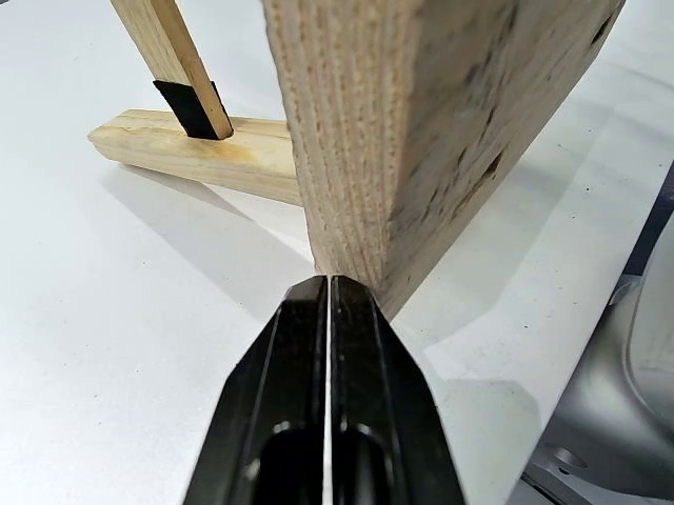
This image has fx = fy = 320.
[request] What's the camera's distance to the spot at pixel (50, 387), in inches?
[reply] 6.2 in
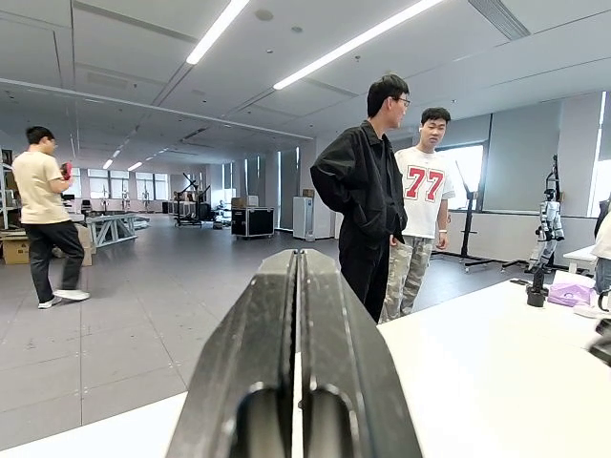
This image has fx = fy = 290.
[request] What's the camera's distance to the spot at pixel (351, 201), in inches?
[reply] 47.6 in
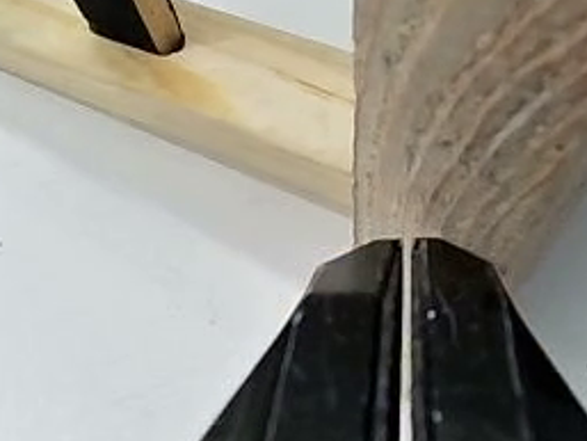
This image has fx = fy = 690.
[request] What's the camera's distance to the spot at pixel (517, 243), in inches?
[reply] 3.8 in
